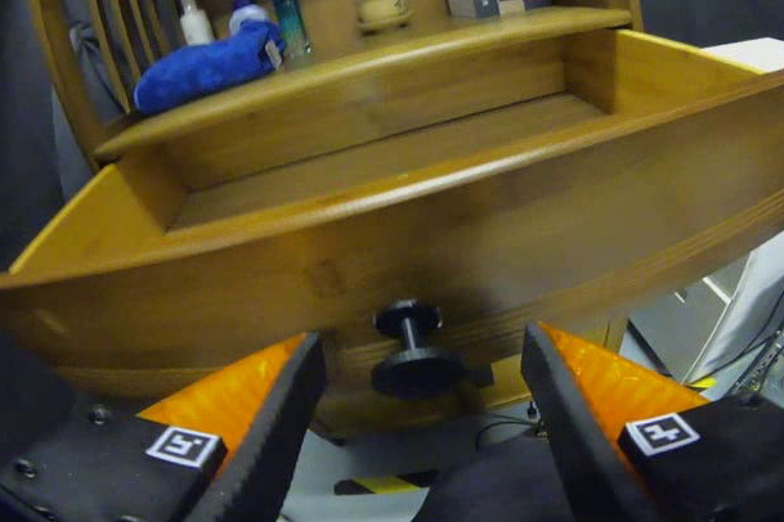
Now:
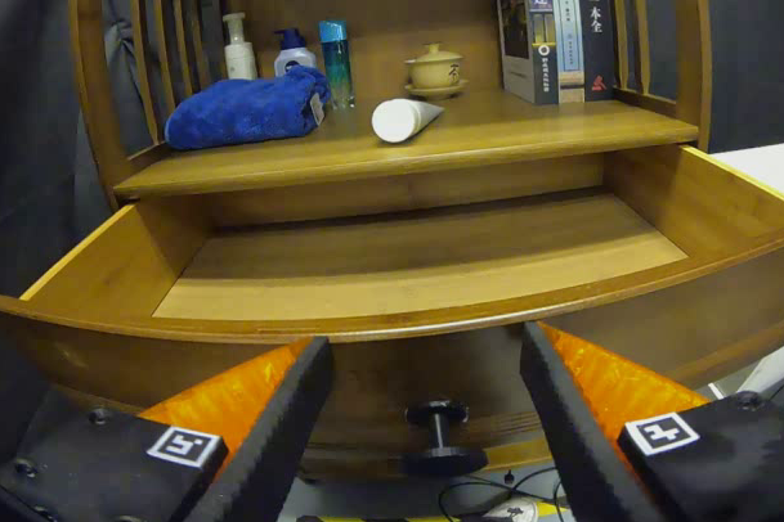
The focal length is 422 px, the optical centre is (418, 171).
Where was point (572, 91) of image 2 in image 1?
[511, 2]
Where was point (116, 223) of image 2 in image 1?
[98, 184]
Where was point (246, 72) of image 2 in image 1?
[203, 37]
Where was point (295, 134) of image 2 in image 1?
[255, 76]
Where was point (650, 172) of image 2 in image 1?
[600, 65]
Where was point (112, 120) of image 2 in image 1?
[87, 90]
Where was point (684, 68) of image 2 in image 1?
out of view
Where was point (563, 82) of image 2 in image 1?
out of view
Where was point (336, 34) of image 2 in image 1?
out of view
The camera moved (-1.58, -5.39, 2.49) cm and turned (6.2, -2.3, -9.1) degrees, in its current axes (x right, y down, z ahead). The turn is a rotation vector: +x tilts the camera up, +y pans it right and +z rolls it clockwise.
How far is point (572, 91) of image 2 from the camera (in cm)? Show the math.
Match in image 1: (511, 2)
Lens distortion: too large to triangulate
Depth ~ 47.3 cm
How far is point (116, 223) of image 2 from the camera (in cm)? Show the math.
Match in image 1: (98, 184)
Lens distortion: too large to triangulate
Depth ~ 29.4 cm
